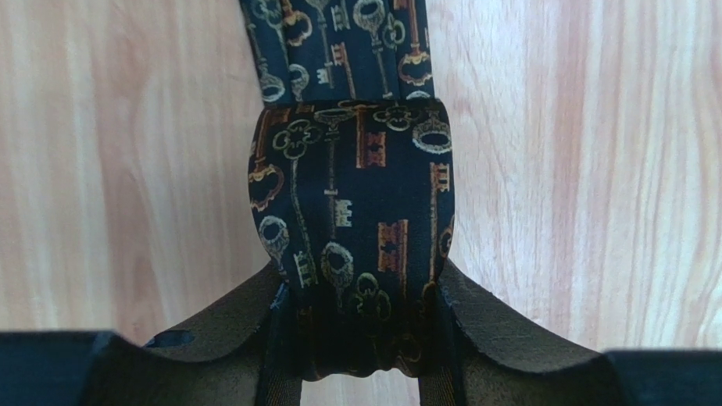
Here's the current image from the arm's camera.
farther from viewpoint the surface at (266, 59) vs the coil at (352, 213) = surface at (266, 59)
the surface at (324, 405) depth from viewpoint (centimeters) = 17
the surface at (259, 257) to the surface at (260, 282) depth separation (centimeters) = 6
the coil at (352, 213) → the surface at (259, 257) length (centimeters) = 7
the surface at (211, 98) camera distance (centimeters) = 16
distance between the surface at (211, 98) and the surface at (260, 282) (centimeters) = 8
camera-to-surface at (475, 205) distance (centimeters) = 16
